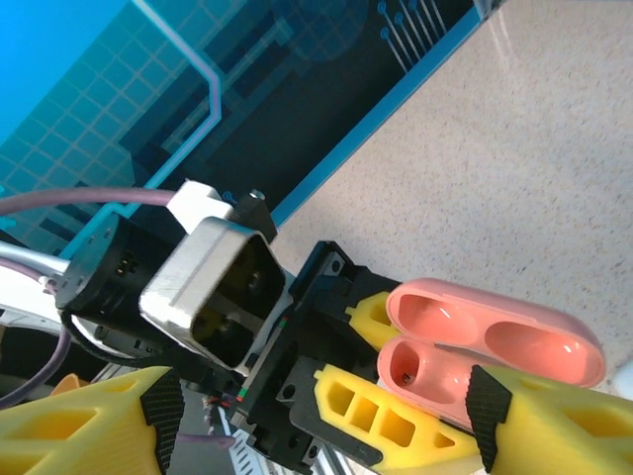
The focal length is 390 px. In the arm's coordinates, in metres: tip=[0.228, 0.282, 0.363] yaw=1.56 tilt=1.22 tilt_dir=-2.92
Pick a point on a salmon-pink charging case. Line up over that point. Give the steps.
Salmon-pink charging case: at (532, 338)
Where the gripper would land: (414, 432)
Error right in the image ≈ 0.045 m
Error up in the image ≈ 0.015 m
Image right, in the arm's axes = (cos(yaw), sin(yaw)) = (cos(1.56), sin(1.56)) = (0.011, 1.000)
Image up, in the arm's axes = (-sin(yaw), cos(yaw)) = (-1.000, 0.011)
Move = error right × image right + error up × image up = 0.045 × (0.011, 1.000) + 0.015 × (-1.000, 0.011) = (-0.015, 0.045) m
Target = tip + move = (0.228, 0.282) + (-0.015, 0.045) = (0.213, 0.327) m
Length of the move = √((-0.015)² + 0.045²) = 0.047 m
Lined up already (within 0.02 m)? 0.047 ≥ 0.02, so no
